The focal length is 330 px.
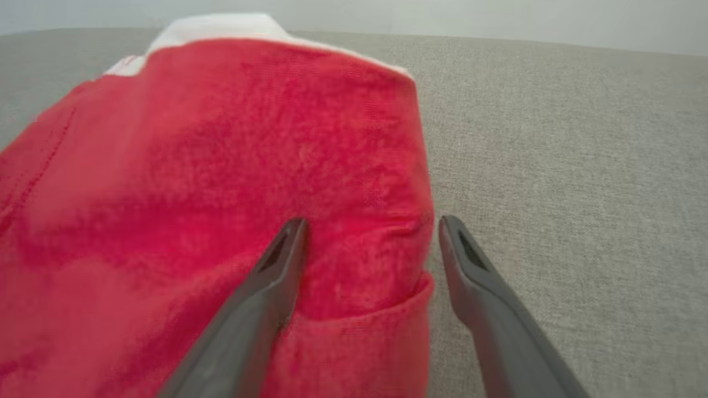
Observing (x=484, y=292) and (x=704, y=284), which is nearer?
(x=484, y=292)

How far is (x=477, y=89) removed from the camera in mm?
208

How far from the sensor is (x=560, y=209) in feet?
0.460

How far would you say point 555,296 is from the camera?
117 mm

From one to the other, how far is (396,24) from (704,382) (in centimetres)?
44.0

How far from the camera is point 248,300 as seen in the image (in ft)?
0.260

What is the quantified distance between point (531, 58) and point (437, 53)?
0.232 feet

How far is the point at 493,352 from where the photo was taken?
0.067 m

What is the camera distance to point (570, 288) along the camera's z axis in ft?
0.389

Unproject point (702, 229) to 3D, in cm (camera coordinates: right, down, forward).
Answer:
(14.9, 1.3, 12.7)

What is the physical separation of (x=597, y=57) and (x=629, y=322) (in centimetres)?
21.4

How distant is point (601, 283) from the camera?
0.388 ft

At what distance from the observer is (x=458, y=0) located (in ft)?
1.241

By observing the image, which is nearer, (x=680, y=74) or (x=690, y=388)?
(x=690, y=388)

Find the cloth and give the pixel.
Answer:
(188,219)

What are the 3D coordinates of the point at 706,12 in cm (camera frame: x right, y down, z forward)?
(37.3, -19.9, 30.1)

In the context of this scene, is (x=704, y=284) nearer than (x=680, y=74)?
Yes
